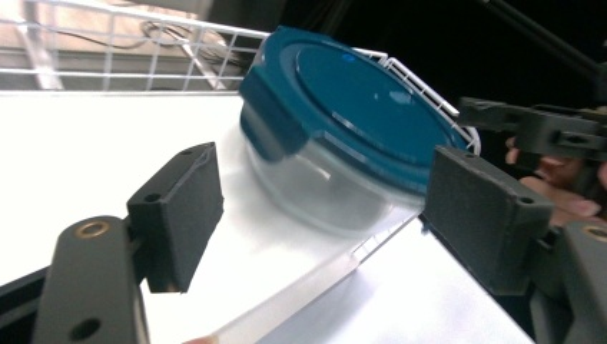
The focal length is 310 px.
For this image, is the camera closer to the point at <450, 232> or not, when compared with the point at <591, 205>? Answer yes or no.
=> yes
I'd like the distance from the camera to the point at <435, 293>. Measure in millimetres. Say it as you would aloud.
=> five hundred four millimetres
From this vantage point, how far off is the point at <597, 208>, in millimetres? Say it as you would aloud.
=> two hundred fifty-nine millimetres
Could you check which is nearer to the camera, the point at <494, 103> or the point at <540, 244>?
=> the point at <540, 244>
